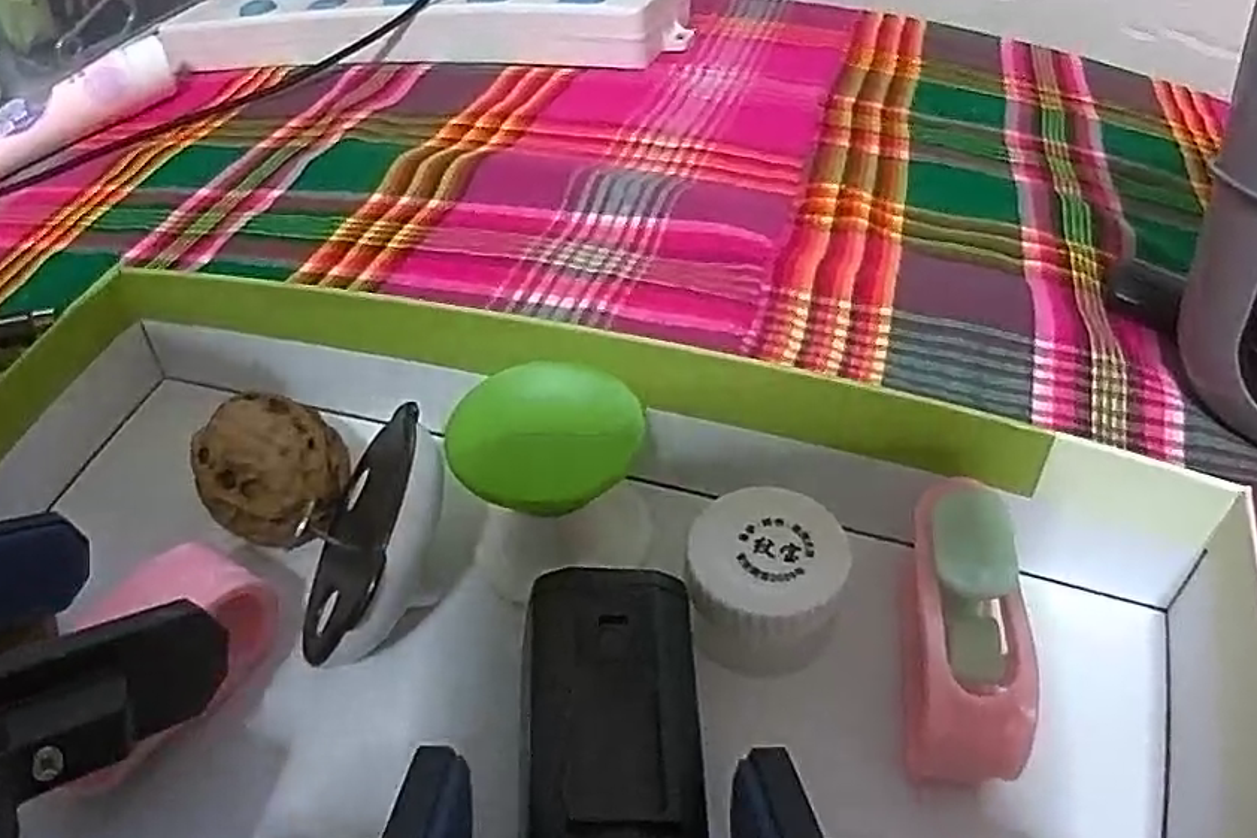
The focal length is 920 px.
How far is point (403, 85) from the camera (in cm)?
32.8
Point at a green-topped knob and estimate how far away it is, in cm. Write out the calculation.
Location: (544, 441)
Endpoints: (450, 419), (634, 456)
Span in the image = sqrt((634 - 450)^2 + (456 - 419)^2) = 188 px
Actual span: about 3.2 cm
Depth = focal length * actual span / span in the image = 920 * 3.2 / 188 = 15.7 cm
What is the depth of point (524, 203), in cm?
25.5
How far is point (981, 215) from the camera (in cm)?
24.6
